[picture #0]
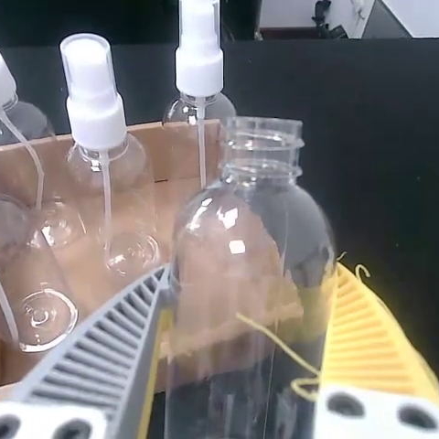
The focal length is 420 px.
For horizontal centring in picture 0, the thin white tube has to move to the right.
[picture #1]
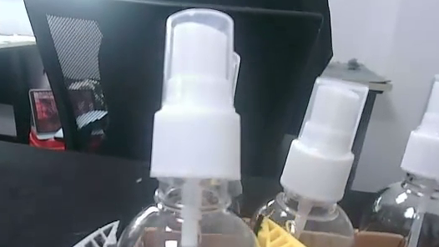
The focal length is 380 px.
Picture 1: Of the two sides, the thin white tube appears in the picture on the right.
